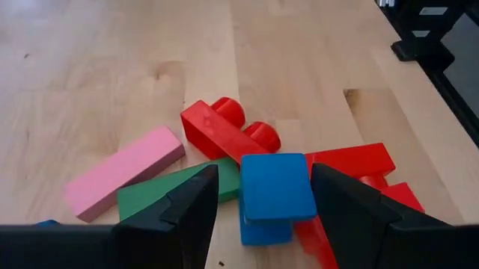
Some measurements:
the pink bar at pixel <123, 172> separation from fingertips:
9.7 cm
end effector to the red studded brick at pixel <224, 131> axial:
4.9 cm
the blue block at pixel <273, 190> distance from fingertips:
0.9 cm
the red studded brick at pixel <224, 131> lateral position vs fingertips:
2.1 cm left
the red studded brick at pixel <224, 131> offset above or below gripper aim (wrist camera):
0.7 cm up
